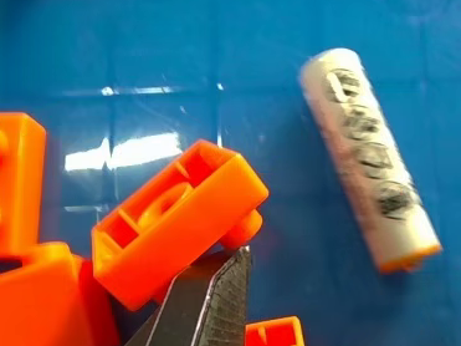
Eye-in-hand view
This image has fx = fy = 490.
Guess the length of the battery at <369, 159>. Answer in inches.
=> 2.2in
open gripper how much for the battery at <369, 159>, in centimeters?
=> 1.4cm
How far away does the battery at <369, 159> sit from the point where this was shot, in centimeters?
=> 11.2cm
